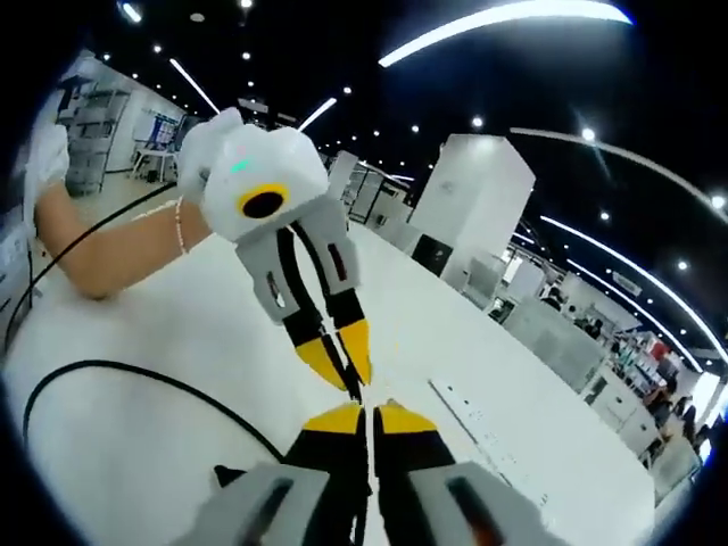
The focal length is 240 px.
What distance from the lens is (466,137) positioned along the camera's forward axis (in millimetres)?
2658

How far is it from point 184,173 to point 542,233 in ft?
21.725

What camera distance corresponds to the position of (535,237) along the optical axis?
4.893 m

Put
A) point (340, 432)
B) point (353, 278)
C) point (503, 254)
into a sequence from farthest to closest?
point (503, 254)
point (353, 278)
point (340, 432)

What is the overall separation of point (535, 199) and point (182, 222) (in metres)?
5.391

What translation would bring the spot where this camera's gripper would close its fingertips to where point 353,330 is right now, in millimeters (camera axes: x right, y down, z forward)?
(-21, -29, 31)

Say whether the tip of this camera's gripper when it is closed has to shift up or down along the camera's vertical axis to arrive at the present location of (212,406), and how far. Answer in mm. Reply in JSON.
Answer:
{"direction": "down", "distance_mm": 44}

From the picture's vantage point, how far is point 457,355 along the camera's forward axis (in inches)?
17.59

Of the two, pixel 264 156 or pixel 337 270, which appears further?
pixel 337 270

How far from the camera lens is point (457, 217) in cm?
271.8

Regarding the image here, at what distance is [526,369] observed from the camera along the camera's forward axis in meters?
0.524

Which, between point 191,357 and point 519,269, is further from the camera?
point 519,269

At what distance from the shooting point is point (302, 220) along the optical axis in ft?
0.519

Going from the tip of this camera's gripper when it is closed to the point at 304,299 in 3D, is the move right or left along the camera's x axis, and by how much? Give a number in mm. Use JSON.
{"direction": "left", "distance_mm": 57}

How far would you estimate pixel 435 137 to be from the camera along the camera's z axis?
11.862 ft

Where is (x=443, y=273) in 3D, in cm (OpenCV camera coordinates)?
(92.2, -20.5, 281.3)

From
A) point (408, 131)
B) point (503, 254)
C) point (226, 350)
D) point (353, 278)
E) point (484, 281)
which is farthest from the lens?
point (408, 131)

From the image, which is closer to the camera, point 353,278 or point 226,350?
point 353,278

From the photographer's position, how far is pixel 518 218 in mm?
2933

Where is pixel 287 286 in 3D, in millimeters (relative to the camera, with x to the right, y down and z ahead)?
(-56, -3, 161)

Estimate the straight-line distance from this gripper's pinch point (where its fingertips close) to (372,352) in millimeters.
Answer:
220

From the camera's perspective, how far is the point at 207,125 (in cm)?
9.1

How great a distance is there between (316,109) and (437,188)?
125.20 inches

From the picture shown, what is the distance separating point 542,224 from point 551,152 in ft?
9.272

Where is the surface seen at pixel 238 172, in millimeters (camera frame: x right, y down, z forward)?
(-63, -57, 94)

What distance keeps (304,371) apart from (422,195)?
11.562 feet

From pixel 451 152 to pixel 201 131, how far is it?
3.626 m
